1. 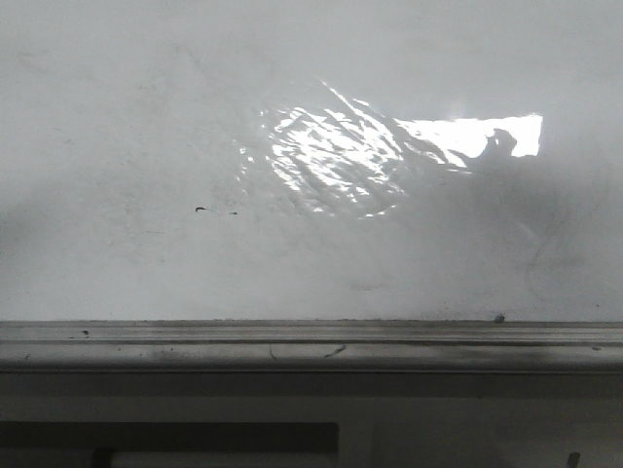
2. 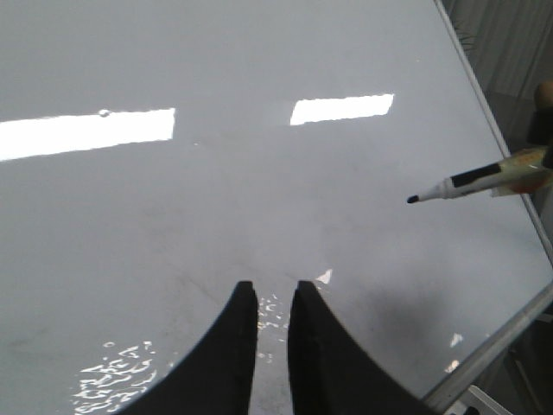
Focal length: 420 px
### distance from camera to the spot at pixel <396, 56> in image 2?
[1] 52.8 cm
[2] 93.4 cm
1

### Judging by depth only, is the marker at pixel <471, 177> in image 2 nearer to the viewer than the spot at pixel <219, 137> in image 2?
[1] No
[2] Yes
2

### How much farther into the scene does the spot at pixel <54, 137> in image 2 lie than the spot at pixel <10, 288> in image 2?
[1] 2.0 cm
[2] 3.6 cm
2

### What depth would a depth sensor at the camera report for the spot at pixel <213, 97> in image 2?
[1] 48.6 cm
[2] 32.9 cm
2

